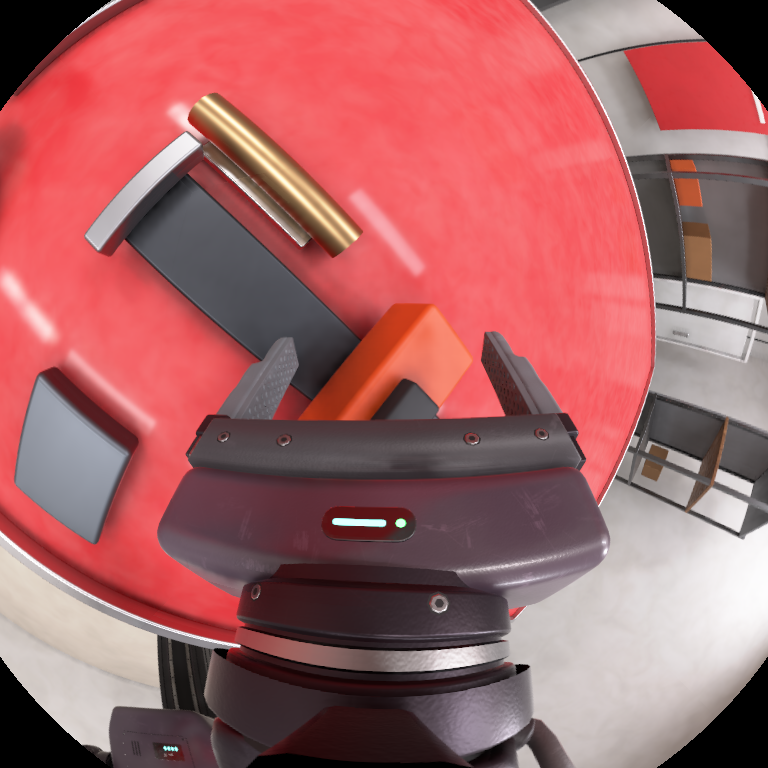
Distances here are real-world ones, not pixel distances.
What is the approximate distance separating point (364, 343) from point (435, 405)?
68mm

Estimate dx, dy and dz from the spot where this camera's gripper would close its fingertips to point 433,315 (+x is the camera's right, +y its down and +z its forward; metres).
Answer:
(0.029, -0.022, 0.011)

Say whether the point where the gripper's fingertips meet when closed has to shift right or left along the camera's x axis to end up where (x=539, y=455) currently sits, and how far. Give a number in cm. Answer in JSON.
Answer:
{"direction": "right", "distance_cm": 3.8}

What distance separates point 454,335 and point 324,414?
0.10 meters

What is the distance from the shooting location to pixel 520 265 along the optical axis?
0.32m

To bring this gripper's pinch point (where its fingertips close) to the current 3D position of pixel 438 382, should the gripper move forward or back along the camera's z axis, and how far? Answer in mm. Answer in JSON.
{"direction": "forward", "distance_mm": 26}

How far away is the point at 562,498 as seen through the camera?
5.2cm

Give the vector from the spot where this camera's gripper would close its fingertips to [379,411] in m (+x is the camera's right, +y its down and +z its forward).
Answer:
(-0.005, 0.037, 0.003)

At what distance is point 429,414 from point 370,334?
7.3 cm

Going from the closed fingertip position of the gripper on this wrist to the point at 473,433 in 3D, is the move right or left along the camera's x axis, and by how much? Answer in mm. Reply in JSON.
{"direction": "right", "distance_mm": 22}

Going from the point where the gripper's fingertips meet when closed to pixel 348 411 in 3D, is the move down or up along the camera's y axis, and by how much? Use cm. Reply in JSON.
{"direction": "down", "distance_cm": 3.7}

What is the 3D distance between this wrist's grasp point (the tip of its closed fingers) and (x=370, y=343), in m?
0.03

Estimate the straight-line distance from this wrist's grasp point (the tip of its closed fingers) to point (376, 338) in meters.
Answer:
0.03

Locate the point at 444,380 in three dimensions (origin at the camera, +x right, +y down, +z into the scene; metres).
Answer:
(0.041, -0.002, 0.191)

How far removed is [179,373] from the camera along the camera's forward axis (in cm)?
16.9

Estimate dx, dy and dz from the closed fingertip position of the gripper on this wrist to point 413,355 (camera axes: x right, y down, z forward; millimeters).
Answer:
(16, 3, 11)

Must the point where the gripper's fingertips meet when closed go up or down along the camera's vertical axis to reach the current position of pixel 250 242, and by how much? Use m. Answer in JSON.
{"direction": "up", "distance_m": 0.070}

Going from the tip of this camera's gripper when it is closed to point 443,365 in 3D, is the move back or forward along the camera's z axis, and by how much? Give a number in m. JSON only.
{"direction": "forward", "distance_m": 0.025}

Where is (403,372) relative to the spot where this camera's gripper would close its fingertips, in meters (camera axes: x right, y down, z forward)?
(0.010, 0.014, 0.010)

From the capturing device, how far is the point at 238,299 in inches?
6.32
